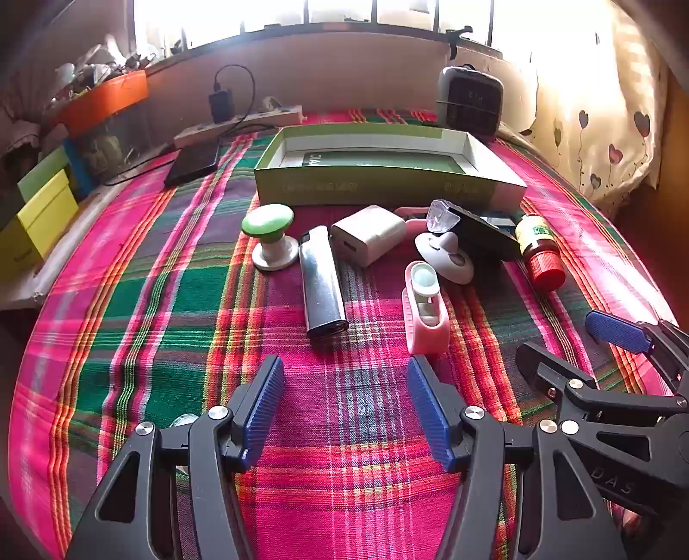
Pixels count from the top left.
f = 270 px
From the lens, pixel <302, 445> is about 101mm away.
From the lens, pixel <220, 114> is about 377mm away.
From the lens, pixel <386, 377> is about 122mm away.
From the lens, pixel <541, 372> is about 96mm away.
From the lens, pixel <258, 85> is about 416mm away.
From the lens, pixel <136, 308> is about 148mm away.
